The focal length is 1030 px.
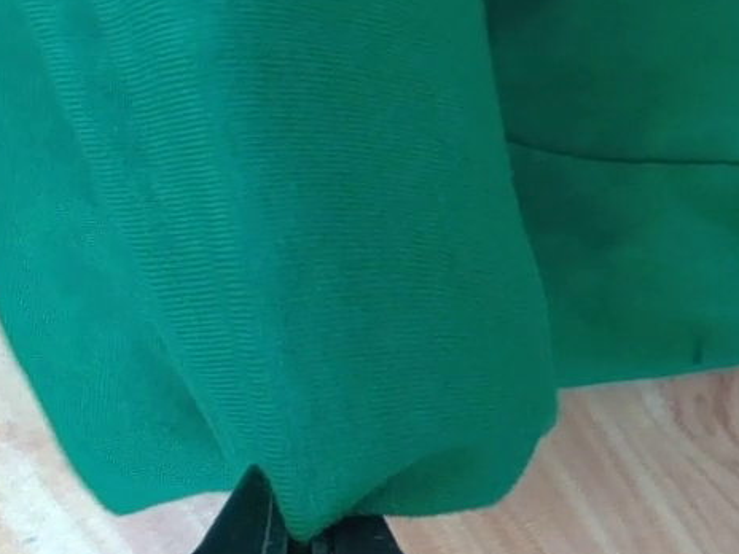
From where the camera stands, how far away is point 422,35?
0.122 meters

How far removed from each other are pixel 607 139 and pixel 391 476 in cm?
11.9

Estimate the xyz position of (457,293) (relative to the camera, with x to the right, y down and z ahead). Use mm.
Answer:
(10, 2, 123)

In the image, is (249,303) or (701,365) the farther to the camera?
(701,365)

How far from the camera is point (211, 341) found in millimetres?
124

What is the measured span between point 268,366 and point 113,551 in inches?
6.36

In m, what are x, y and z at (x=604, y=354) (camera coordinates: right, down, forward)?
(0.050, 0.017, 0.225)

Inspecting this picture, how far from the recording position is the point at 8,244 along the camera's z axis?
23.7 cm

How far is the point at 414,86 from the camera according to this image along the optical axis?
0.397 feet

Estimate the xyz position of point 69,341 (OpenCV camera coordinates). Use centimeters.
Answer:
(-7.1, 1.5, 23.7)

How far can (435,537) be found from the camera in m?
0.249

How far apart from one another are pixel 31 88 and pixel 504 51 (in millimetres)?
103

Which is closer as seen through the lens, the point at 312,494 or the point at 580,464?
the point at 312,494

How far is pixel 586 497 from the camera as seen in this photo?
0.243 metres

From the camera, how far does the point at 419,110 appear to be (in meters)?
0.121

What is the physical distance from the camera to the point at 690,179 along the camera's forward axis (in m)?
0.218

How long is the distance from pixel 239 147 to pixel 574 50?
0.387 feet

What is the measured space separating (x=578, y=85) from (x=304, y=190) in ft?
0.379

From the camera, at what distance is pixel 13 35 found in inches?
8.94
